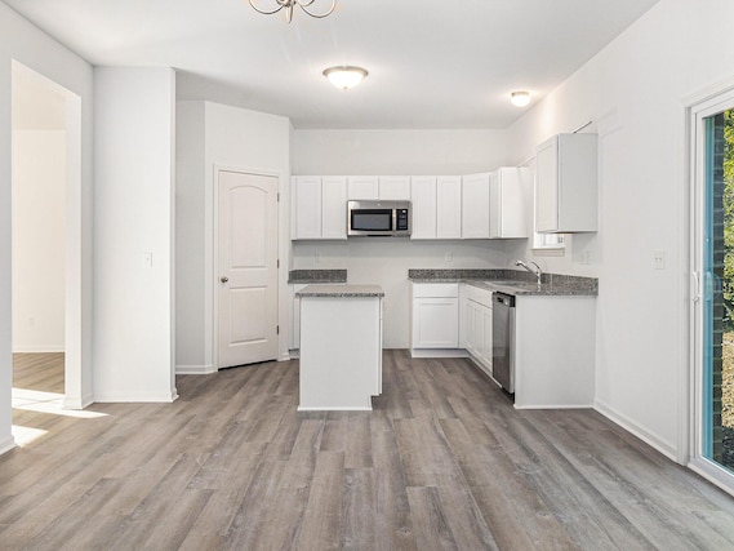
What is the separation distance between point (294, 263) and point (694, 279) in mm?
4636

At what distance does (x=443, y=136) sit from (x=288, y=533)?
5.48 m

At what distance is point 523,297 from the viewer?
415 cm

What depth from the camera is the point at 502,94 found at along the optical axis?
208 inches

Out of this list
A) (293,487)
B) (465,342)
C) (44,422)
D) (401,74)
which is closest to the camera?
(293,487)

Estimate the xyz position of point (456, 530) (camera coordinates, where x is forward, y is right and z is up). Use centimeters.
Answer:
(226, 37, -106)

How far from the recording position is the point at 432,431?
3604mm

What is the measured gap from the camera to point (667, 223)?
10.4ft

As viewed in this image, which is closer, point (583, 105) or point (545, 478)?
point (545, 478)

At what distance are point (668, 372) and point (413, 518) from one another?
183cm

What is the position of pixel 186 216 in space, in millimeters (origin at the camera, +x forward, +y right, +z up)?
(5484, -1816, 597)

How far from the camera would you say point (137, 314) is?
441 centimetres

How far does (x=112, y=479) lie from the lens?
282 cm

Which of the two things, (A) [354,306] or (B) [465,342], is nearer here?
(A) [354,306]

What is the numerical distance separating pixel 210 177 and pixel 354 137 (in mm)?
2025

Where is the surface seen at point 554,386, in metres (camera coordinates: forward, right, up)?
(4.19, 1.45, -0.86)

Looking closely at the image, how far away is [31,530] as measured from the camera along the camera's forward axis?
2.28m

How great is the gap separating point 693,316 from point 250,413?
2.97 m

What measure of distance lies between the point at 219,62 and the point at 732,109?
3543mm

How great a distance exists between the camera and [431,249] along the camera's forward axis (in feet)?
22.3

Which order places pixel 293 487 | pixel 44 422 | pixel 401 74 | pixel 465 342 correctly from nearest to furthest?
pixel 293 487
pixel 44 422
pixel 401 74
pixel 465 342

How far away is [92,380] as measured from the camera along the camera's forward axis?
4.40 metres

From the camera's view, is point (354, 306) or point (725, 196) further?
point (354, 306)
